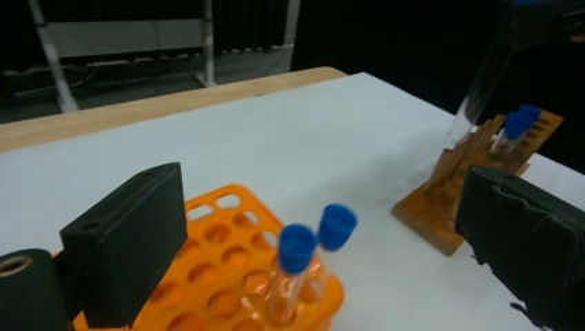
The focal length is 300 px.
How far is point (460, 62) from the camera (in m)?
0.90
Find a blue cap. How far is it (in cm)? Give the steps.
Position in the image: (338, 224)
Endpoints: (324, 248), (345, 208)
Size in pixels = √((345 − 324)² + (248 − 208)²) = 45 px
True size ≈ 2.1 cm
Distance = focal length × true size ÷ size in pixels = 300 × 2.1 ÷ 45 = 14.0 cm
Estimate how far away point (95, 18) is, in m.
1.54
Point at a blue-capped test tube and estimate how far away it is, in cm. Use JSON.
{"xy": [297, 240], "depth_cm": 12.3}
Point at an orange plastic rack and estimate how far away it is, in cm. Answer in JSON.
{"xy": [210, 294], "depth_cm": 16.8}
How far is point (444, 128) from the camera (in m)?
0.49
